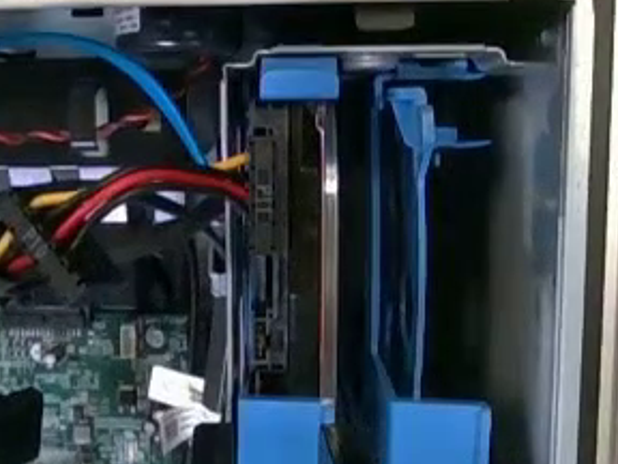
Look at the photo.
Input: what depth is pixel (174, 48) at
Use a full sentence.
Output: Pixel (174, 48) has a depth from the camera of 19 cm.
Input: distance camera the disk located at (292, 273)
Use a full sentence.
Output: Looking through the camera, the disk located at (292, 273) is about 18 cm away.
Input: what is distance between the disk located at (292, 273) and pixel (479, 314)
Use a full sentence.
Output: The real-world distance between the disk located at (292, 273) and pixel (479, 314) is approximately 7 cm.
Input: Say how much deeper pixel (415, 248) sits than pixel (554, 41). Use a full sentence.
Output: Seen from the camera, pixel (415, 248) lies further off than pixel (554, 41) by about 3 cm.
